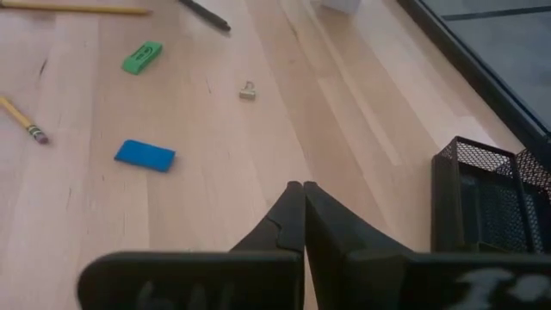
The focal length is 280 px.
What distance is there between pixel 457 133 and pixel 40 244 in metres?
0.389

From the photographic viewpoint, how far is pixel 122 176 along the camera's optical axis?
0.767 ft

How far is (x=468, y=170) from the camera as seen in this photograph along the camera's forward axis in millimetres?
259

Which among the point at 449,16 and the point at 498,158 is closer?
the point at 498,158

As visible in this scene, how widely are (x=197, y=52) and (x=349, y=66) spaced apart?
0.184 m

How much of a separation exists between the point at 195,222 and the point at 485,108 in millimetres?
345

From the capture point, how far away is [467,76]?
349 mm

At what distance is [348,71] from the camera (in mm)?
335

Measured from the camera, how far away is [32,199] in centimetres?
21.6

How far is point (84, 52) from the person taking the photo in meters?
0.309

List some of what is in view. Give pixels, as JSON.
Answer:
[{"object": "black mesh organizer", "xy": [495, 202]}]

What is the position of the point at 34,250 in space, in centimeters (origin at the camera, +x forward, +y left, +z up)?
(19.6, 17.0, -6.9)

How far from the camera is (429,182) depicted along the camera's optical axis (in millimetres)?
261

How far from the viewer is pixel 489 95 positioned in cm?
32.7

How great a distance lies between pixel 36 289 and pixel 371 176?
26.8 centimetres

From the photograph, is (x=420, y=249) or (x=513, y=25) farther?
(x=513, y=25)

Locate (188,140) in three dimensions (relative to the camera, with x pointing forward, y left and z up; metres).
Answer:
(0.259, 0.080, 0.011)

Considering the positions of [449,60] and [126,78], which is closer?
[126,78]
